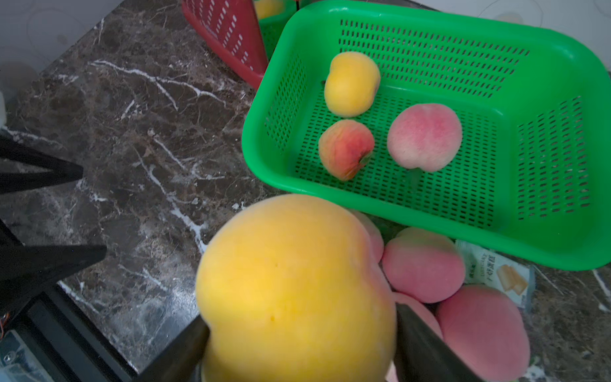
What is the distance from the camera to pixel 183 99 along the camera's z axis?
0.395 m

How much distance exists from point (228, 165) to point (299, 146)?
0.378 feet

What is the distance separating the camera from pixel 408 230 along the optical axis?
253 mm

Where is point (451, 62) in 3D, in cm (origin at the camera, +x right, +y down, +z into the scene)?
(20.7, -16.9, 31.3)

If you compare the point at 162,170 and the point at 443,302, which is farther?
the point at 162,170

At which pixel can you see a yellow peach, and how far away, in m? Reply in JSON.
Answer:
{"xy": [291, 285], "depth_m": 0.069}

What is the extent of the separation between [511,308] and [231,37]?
0.443 m

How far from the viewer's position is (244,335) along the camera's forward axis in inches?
2.66

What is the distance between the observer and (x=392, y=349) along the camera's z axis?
7.5cm

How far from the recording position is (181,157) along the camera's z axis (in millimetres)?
359

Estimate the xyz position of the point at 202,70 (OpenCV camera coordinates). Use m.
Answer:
(-0.192, -0.209, 0.413)

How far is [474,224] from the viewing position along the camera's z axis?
0.294 meters

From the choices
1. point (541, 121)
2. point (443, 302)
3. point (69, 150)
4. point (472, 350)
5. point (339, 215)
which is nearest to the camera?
point (339, 215)

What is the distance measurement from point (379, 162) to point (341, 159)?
0.086m

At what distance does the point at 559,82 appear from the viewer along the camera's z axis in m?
0.271

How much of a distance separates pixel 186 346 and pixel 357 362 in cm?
5.4

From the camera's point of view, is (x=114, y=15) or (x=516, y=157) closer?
(x=516, y=157)

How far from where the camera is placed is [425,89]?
350mm

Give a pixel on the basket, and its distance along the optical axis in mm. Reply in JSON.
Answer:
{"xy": [367, 200], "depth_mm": 217}
